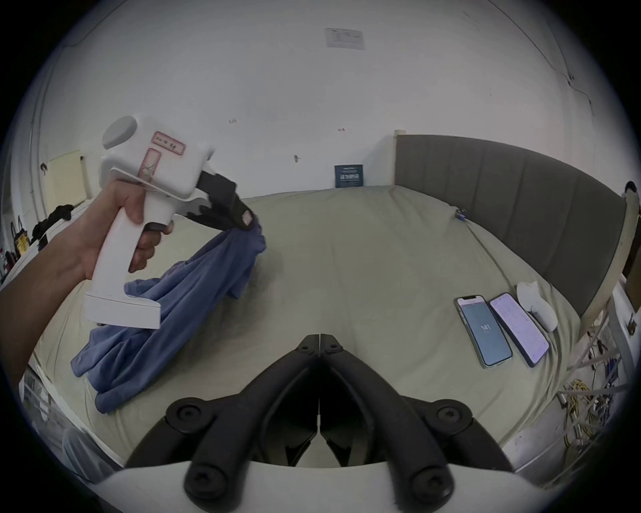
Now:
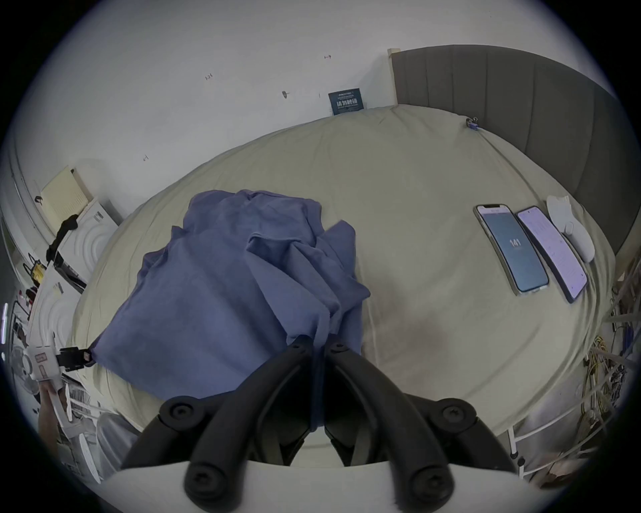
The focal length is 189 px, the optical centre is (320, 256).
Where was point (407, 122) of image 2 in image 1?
[403, 209]
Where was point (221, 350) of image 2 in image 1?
hidden
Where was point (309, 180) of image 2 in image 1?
[318, 260]
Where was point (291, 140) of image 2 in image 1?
[298, 209]
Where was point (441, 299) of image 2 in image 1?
[424, 374]
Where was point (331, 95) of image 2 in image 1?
[336, 167]
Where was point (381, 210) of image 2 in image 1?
[380, 300]
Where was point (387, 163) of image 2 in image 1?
[386, 254]
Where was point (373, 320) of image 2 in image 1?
hidden
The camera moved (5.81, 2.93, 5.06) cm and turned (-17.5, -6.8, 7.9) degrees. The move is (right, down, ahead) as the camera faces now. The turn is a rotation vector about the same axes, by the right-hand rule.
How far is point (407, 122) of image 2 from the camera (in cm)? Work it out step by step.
Match in image 1: (403, 209)
Lens distortion: too large to triangulate
Estimated depth ~ 45.3 cm
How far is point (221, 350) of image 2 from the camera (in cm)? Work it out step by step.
Match in image 1: hidden, so can't triangulate
Estimated depth ~ 17.0 cm
